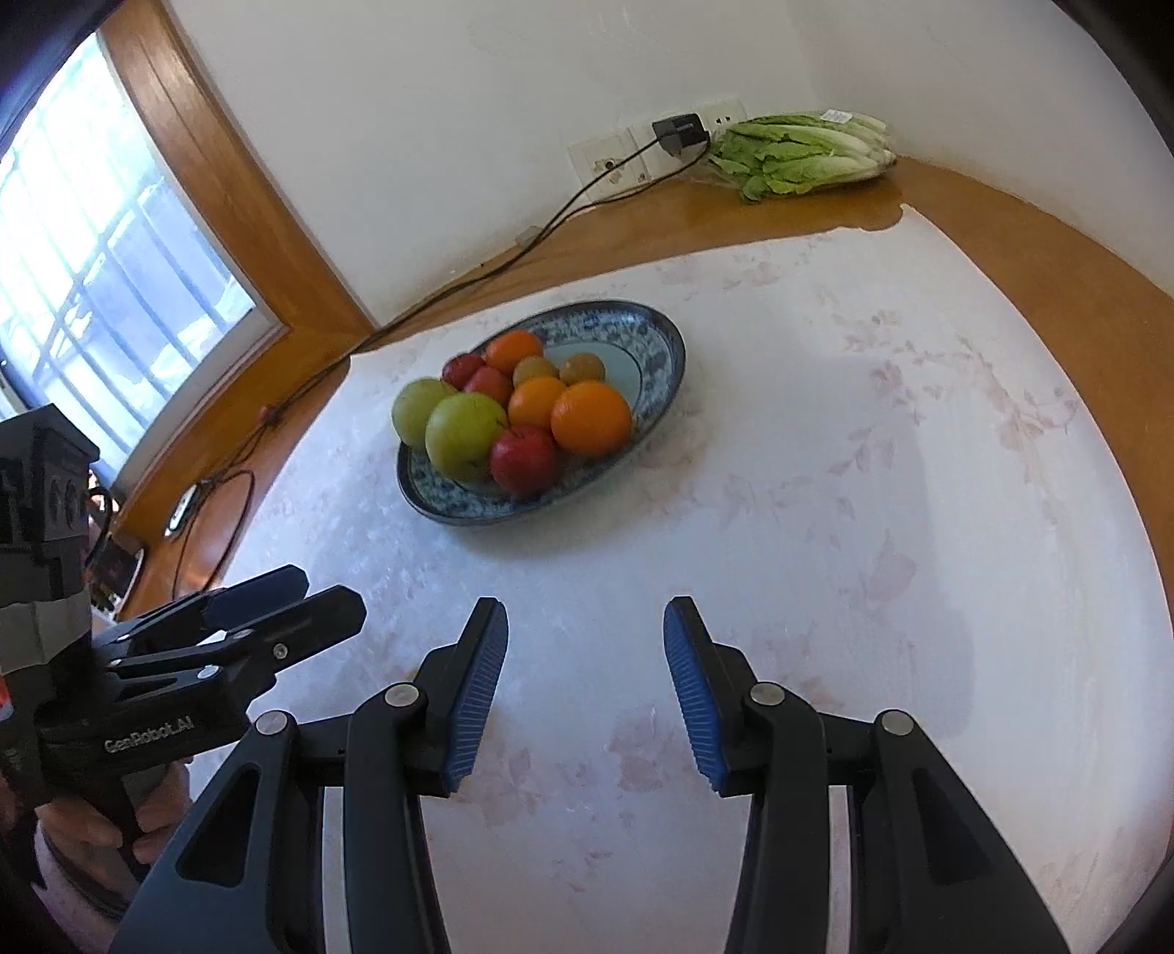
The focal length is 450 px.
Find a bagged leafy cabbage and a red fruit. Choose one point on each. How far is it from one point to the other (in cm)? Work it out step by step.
Bagged leafy cabbage: pixel (792, 153), depth ≈ 32.6 cm
Red fruit: pixel (523, 459), depth ≈ 19.2 cm
Gap in the image plane ≈ 41.1 cm
Depth gap = 32.6 - 19.2 = 13.4 cm
Straight-line distance = √(gap in the image plane² + depth gap²) = √(41.1² + 13.4²) = 43.2 cm
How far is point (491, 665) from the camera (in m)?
0.10
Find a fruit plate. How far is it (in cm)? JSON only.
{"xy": [637, 343], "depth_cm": 25.1}
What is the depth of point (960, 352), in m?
0.16
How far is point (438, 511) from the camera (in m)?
0.21
